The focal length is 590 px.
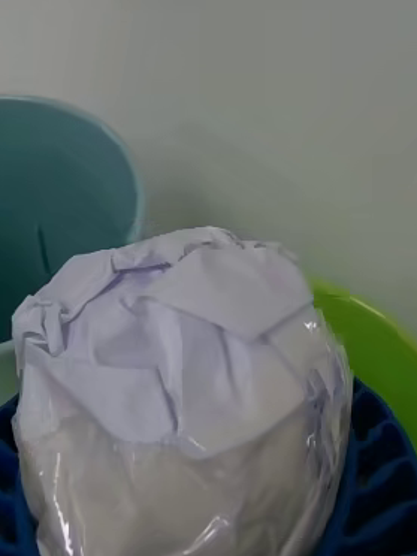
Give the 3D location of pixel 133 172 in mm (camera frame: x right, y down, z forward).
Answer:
(-37, -53, 286)

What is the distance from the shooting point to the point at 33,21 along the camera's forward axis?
441mm

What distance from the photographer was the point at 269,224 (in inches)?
15.16

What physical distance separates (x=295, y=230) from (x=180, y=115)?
10.8 cm

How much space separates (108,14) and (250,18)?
12.4 cm

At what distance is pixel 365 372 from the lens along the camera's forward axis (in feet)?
0.870

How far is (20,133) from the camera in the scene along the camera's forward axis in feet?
1.091

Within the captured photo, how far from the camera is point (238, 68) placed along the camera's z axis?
323 mm

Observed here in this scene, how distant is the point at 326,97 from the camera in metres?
0.295

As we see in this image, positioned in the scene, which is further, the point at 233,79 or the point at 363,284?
the point at 363,284

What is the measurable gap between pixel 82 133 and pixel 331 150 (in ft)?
0.445

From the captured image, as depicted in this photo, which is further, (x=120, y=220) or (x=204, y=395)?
(x=120, y=220)

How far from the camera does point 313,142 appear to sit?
1.045 feet

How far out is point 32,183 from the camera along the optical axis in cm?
36.1

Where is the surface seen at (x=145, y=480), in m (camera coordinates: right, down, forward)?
(-0.009, 0.028, 0.086)

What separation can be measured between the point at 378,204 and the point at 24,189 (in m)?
0.214

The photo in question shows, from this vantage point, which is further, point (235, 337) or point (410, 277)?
point (410, 277)
